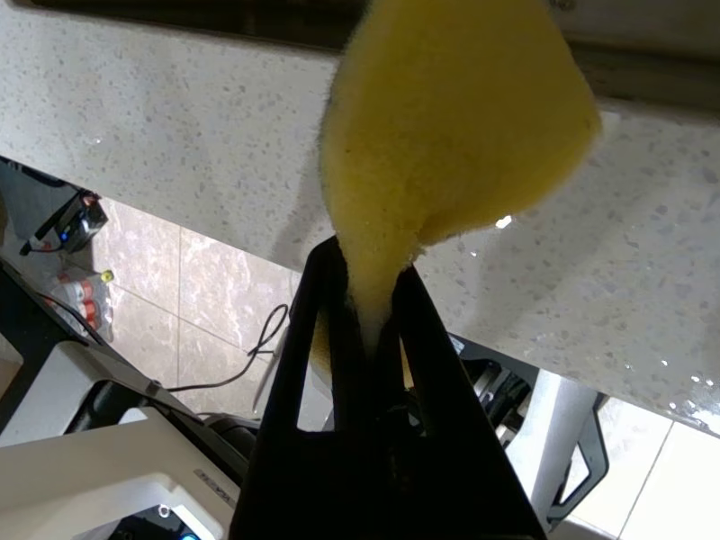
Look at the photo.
- Which of the surface at <35, 335> and the surface at <68, 63> is at the front, depth-wise?
= surface at <68, 63>
- From where this photo was taken, how far away is the surface at <175, 38>? [centimetres]
= 28.1
- In terms of depth, which comes first from the camera: the surface at <257, 130> or the surface at <164, 487>?
= surface at <257, 130>
- Is the surface at <77, 508> nearer than 70 cm to the camera or not? (Y/N)
= Y
- Give me the range from the camera to the surface at <478, 158>. [centimetres]
= 10.8
- Estimate the true distance between the surface at <478, 158> and the surface at <257, 130>. [centimetres]
= 18.4
- Estimate the real-world distance between the surface at <35, 335> and the surface at <77, 508>. [centimetres]
= 21.5
